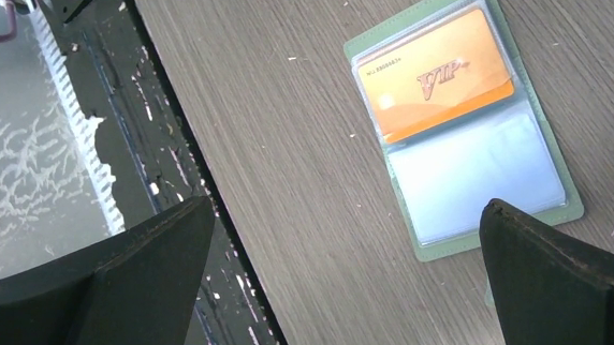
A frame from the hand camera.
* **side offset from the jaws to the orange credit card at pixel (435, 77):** right: 5 centimeters
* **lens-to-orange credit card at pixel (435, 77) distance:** 28 centimeters
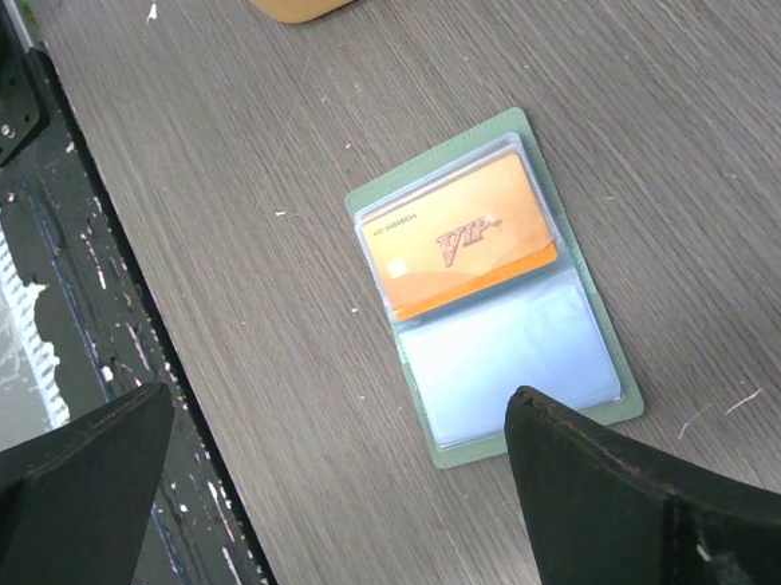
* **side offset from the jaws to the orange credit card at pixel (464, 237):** right: 6 centimeters
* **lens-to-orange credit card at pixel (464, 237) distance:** 28 centimeters
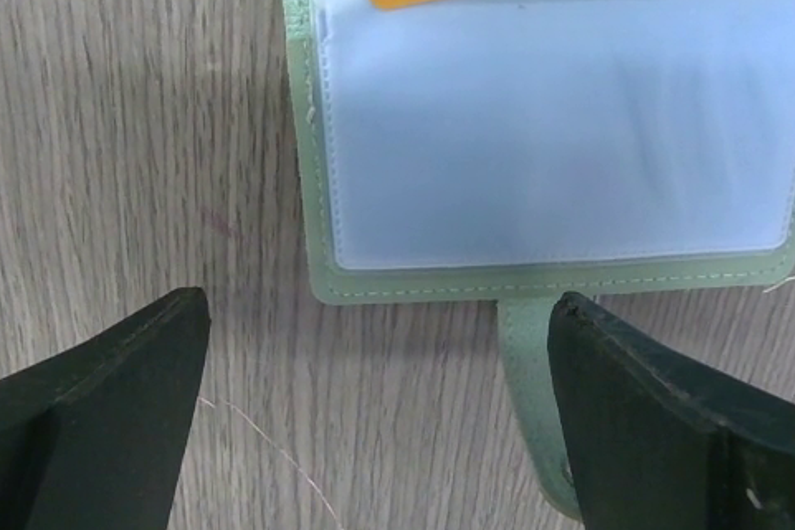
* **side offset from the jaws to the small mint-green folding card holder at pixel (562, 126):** right: 4 centimeters
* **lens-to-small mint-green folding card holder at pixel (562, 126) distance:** 13 centimeters
